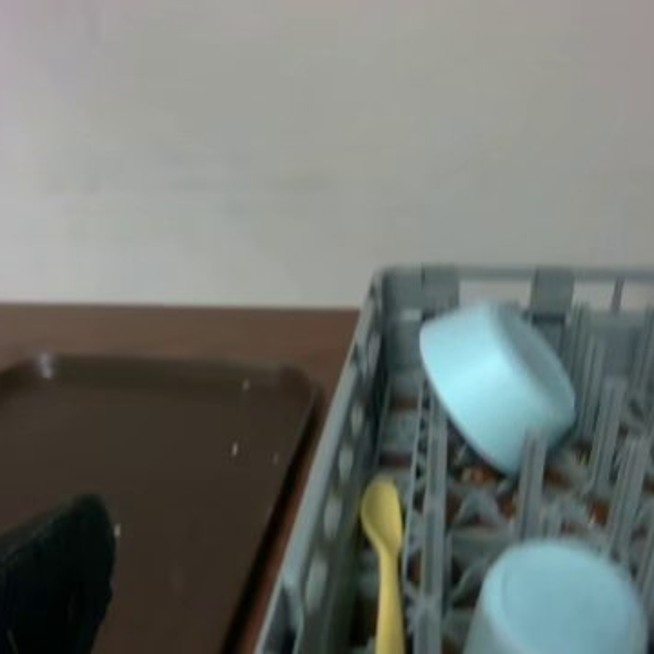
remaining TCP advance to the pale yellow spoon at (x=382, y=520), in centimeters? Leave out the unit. 19.8
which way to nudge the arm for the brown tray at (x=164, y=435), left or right left
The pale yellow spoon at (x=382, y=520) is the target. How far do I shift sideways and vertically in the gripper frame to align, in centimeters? left 0.6, down 18.0
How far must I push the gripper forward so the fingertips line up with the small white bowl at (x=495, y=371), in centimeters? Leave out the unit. 23.4
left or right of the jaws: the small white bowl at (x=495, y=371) right
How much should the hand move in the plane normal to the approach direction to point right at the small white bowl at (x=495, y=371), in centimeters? right 6.0, down 9.9
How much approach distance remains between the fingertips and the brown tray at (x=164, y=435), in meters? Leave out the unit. 0.312
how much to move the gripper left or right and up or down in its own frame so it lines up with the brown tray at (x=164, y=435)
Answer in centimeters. left 18.1, down 20.1
